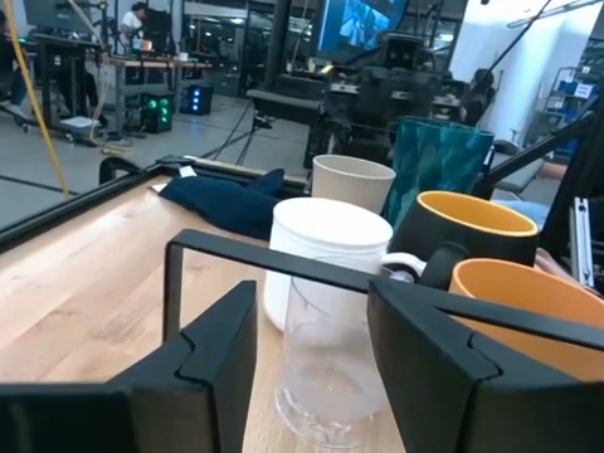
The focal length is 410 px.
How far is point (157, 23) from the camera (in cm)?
463.6
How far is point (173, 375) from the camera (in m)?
0.060
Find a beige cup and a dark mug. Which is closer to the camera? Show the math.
Beige cup: pixel (354, 180), depth ~ 37.4 cm
Dark mug: pixel (457, 227), depth ~ 27.9 cm
Depths: 27.9 < 37.4
Closer to the camera: dark mug
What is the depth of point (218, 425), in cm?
6.4
